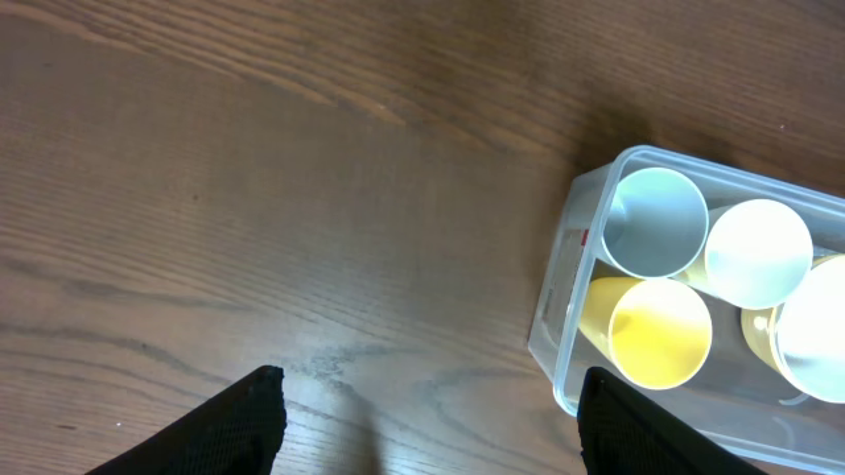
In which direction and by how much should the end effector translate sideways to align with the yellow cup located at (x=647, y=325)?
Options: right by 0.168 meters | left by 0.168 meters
right by 0.168 meters
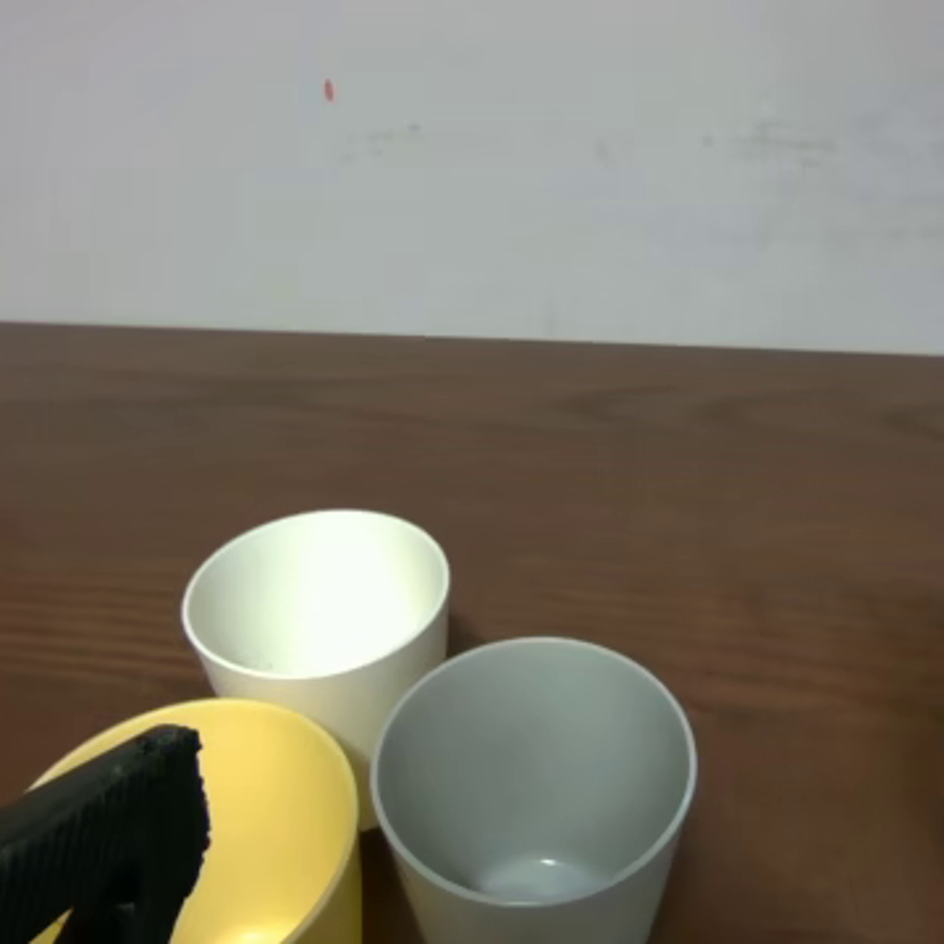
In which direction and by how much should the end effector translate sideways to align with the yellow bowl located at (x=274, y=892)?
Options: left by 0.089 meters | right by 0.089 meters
left by 0.089 meters
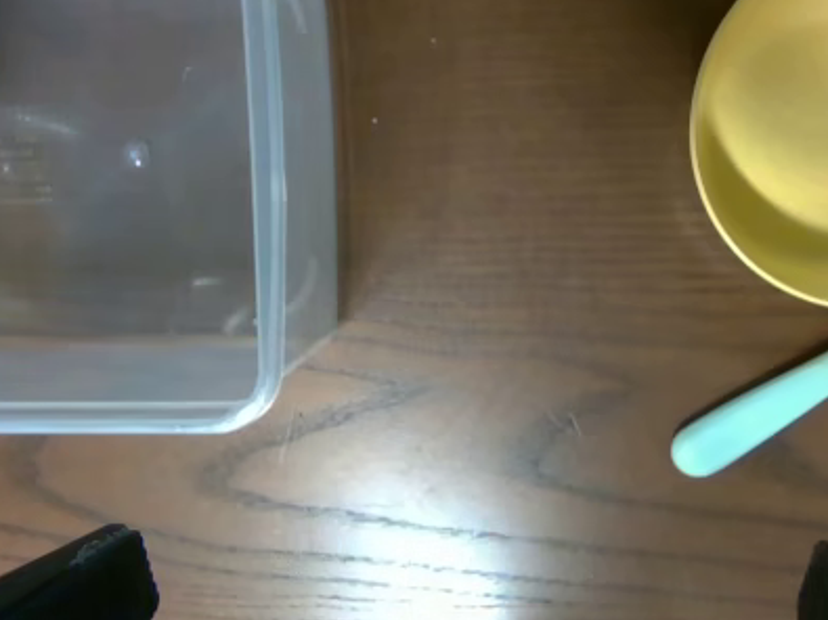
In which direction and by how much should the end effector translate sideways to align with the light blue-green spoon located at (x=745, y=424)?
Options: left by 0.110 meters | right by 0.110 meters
right by 0.110 meters
